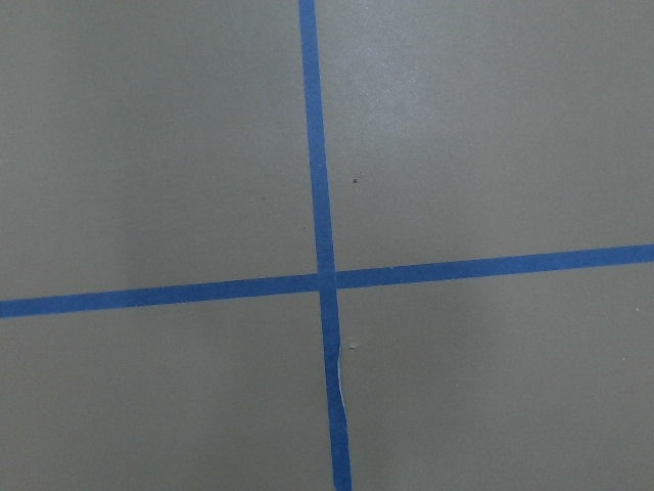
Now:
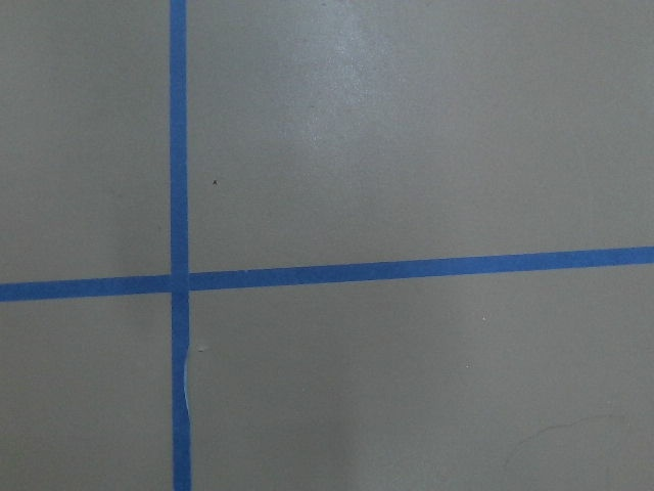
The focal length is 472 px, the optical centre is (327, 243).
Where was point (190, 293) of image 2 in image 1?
[338, 291]
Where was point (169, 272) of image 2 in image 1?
[316, 271]
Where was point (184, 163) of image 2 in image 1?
[323, 163]
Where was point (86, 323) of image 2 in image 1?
[239, 324]
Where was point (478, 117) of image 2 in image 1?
[617, 103]
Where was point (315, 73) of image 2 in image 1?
[447, 67]
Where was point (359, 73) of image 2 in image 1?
[491, 65]
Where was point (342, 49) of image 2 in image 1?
[473, 42]
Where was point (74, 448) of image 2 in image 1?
[234, 447]
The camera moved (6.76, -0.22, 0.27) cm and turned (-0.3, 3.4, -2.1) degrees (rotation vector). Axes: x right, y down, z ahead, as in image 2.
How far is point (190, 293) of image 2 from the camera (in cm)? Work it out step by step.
Same point in image 1: (338, 291)
Lens distortion: small
Corrected for the turn = (338, 291) rotated by (0.3, -3.4, 2.1) degrees = (308, 288)
Parallax in x = 308 - 190 = 118 px
Pixels from centre = 308 - 327 = -19 px
Depth = (focal length * move right - pixels from centre * move ahead) / parallax = (472 * 6.76 - (-19) * 0.27) / 118 = (3190.72 - (-5.13)) / 118 = 3195.85 / 118 = 27.1 cm
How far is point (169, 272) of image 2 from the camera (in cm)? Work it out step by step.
Same point in image 1: (316, 271)
Lens distortion: small
Corrected for the turn = (316, 271) rotated by (0.3, -3.4, 2.1) degrees = (287, 268)
Parallax in x = 287 - 169 = 118 px
Pixels from centre = 287 - 327 = -40 px
Depth = (focal length * move right - pixels from centre * move ahead) / parallax = (472 * 6.76 - (-40) * 0.27) / 118 = (3190.72 - (-10.8)) / 118 = 3201.52 / 118 = 27.1 cm
